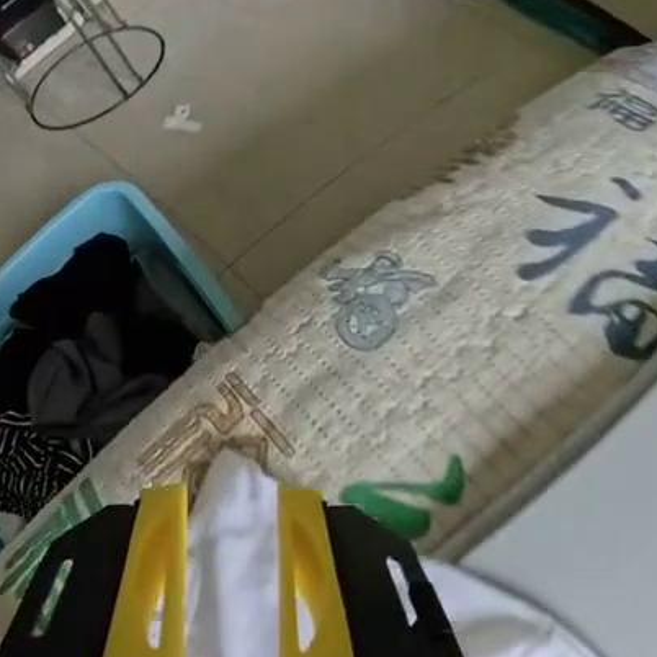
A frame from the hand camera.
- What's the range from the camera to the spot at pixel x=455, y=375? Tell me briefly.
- The spot at pixel x=455, y=375 lies at roughly 24.6 cm from the camera.
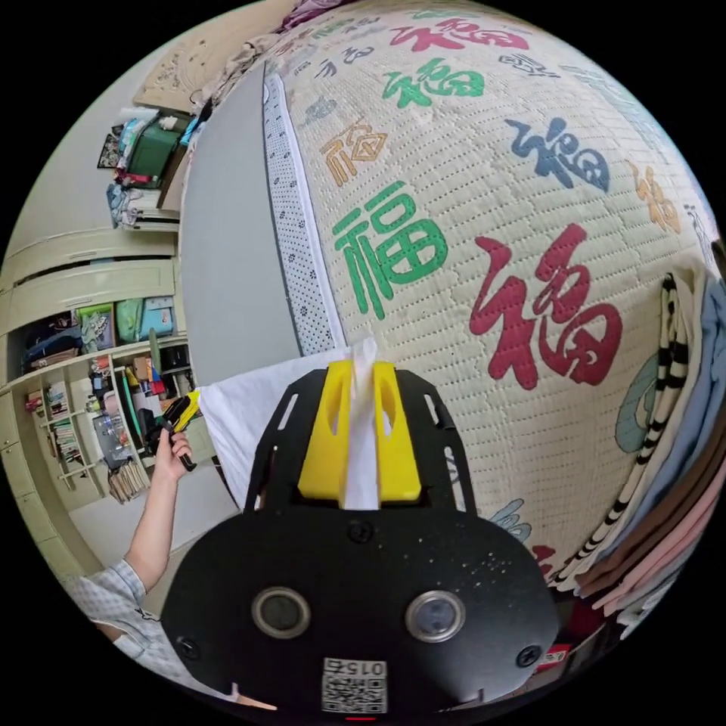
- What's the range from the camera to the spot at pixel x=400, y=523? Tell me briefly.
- The spot at pixel x=400, y=523 lies at roughly 4.7 cm from the camera.
